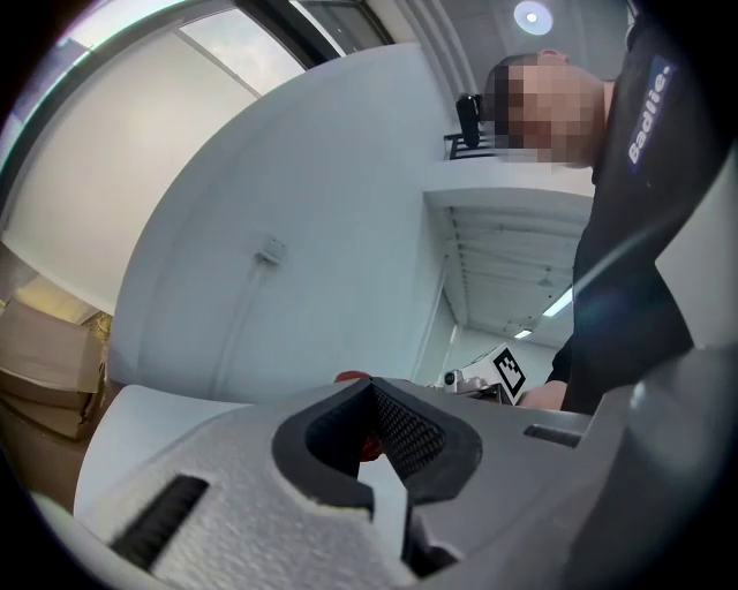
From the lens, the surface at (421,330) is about 184 centimetres away.
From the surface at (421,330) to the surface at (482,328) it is 391 centimetres.
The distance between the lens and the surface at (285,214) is 54 centimetres.
